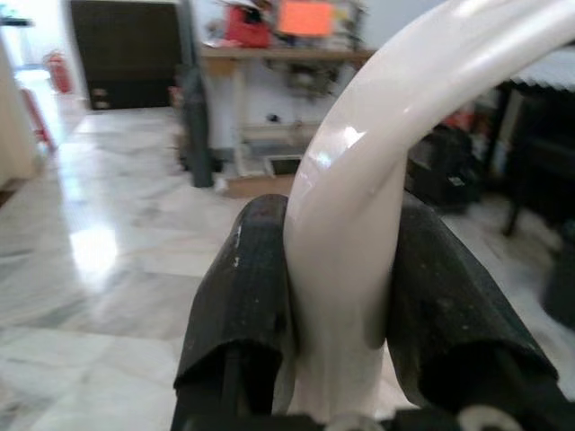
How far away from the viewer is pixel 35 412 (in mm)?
858

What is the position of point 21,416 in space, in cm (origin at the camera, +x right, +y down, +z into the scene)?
(-62.5, 48.0, 85.3)

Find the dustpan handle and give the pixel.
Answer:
[347, 233]

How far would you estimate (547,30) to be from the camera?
79 millimetres

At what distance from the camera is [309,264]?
0.211 ft

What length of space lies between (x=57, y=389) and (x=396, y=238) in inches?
43.98

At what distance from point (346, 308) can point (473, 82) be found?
2.41 inches

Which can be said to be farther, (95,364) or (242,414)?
(95,364)

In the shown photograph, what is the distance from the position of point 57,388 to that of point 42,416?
6.5 centimetres

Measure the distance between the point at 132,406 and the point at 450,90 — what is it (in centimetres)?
101.1

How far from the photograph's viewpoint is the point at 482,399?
8.3cm

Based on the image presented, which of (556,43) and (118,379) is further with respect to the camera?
(118,379)

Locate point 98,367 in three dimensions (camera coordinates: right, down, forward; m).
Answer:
(-0.501, 0.413, 0.953)

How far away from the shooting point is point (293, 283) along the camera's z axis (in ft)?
0.225

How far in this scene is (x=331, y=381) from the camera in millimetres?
77

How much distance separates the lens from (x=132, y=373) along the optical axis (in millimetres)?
937

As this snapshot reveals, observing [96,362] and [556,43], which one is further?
[96,362]

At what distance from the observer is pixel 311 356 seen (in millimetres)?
74
